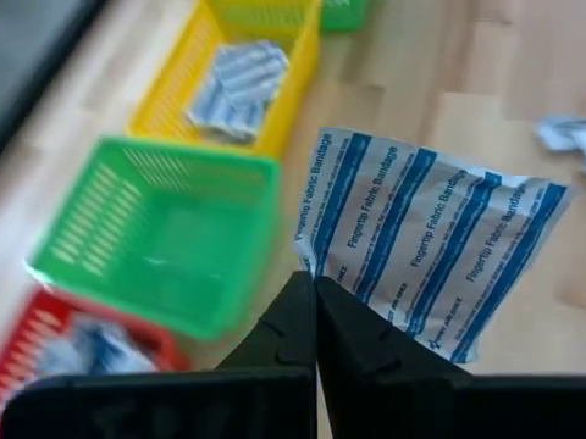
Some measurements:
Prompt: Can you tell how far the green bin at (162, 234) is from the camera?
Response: 12.1 in

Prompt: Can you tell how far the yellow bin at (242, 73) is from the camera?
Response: 13.0 in

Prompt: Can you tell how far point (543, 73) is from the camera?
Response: 11.4 in

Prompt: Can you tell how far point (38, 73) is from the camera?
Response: 16.6 in

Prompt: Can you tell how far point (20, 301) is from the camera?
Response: 12.5 in

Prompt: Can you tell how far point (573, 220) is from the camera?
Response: 9.5 in

